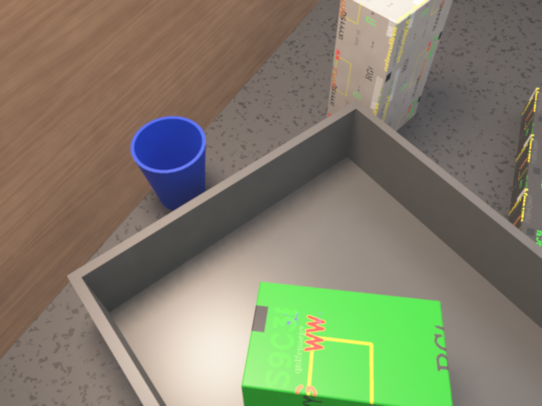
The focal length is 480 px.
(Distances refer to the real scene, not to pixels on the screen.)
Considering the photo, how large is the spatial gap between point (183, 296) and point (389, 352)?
19.7 cm

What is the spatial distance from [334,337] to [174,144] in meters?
0.26

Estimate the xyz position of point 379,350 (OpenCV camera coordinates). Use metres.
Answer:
(0.069, 0.095, 0.308)

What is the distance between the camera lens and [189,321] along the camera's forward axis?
1.366 feet

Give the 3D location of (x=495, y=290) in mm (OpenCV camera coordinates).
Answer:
(200, 78, 429)

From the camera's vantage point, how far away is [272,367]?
301mm

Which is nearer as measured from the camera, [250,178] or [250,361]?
[250,361]

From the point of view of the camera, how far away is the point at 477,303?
1.385 feet

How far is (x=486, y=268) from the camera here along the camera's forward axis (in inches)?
16.80

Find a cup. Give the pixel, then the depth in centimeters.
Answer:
(170, 153), 48.2 centimeters

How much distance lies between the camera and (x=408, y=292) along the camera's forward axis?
16.88 inches

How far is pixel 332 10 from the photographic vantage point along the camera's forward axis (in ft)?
2.19

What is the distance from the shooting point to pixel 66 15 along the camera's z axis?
478 millimetres

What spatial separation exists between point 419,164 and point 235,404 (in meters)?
0.26

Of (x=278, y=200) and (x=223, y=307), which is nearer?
(x=223, y=307)

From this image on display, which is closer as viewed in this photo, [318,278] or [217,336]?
[217,336]

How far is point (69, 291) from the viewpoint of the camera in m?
0.44

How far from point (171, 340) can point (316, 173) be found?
21.7cm
